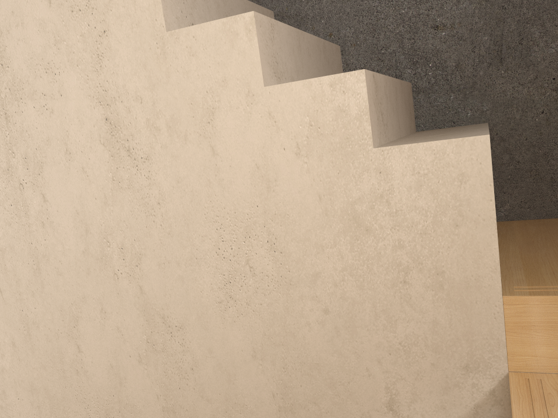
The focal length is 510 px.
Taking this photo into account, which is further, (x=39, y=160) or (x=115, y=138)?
(x=39, y=160)

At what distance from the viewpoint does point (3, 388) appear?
1826 millimetres

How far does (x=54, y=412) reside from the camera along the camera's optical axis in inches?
69.0

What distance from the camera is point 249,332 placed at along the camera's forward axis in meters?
1.40

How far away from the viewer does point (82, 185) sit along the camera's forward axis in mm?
1525

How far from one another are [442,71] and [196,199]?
1042mm

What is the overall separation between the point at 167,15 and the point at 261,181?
0.50m

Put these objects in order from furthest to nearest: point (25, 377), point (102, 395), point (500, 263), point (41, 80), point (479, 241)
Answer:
point (25, 377) > point (102, 395) > point (41, 80) > point (500, 263) > point (479, 241)

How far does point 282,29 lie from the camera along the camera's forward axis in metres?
1.41

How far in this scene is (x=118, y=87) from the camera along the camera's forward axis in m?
1.41

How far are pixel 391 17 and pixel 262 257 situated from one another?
3.55ft

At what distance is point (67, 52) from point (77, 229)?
0.52 m

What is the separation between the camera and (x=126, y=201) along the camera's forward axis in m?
1.48

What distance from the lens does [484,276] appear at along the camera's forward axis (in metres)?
1.15

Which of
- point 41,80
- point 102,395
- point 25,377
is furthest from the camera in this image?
point 25,377

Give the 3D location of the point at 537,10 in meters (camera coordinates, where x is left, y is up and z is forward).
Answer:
(-0.86, 0.66, 1.70)

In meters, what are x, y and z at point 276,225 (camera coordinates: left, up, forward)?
(0.01, -0.04, 1.32)

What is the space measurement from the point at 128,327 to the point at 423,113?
1265 mm

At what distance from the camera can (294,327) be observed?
4.43 feet

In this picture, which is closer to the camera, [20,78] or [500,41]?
[20,78]

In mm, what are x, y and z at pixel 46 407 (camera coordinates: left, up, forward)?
(792, -676, 1760)

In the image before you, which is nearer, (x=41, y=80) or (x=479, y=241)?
(x=479, y=241)

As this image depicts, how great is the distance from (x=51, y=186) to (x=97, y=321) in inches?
17.2
